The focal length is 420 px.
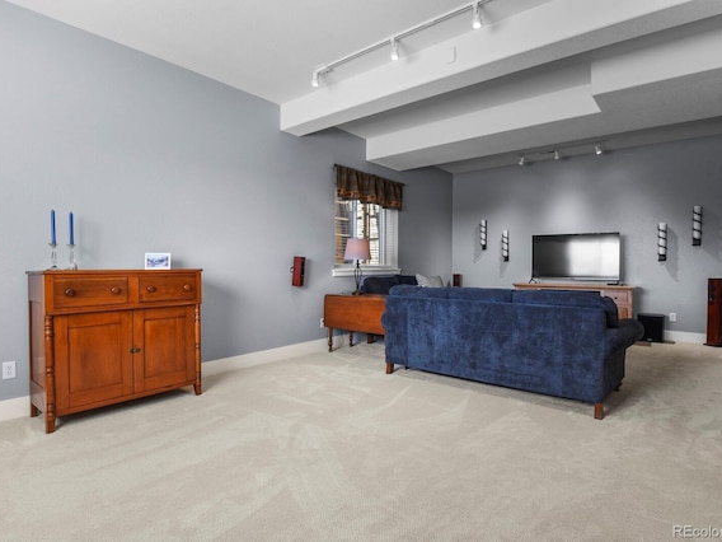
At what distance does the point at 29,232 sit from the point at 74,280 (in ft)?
1.95

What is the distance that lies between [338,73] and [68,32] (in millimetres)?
2034

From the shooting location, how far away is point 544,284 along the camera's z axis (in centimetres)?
641

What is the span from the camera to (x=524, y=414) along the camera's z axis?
284cm

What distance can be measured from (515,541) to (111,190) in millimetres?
3334

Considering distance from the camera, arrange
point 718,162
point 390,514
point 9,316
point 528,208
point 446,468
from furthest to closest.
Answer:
point 528,208 → point 718,162 → point 9,316 → point 446,468 → point 390,514

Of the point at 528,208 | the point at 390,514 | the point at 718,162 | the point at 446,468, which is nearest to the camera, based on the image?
the point at 390,514

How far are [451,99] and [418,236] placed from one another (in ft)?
8.72

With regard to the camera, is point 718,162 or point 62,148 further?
point 718,162

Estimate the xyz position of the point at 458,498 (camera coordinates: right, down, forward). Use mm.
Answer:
(411, 964, 1799)

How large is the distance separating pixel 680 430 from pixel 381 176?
173 inches

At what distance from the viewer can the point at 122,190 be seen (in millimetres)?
3200

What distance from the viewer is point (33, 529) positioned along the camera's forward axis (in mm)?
1546

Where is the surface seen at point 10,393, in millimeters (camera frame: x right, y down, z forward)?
(-2301, 805, 2687)

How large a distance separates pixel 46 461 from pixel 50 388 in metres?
0.50

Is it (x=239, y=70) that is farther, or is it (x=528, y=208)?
(x=528, y=208)

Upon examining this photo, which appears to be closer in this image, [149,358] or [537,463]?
[537,463]

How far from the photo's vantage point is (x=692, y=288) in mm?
5622

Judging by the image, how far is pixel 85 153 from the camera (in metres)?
3.00

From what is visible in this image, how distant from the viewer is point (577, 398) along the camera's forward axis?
289 cm

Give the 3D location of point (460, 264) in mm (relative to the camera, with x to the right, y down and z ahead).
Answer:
(1777, -126, 7571)

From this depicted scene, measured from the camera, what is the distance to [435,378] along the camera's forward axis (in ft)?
12.1

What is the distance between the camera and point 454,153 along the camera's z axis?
17.8 ft
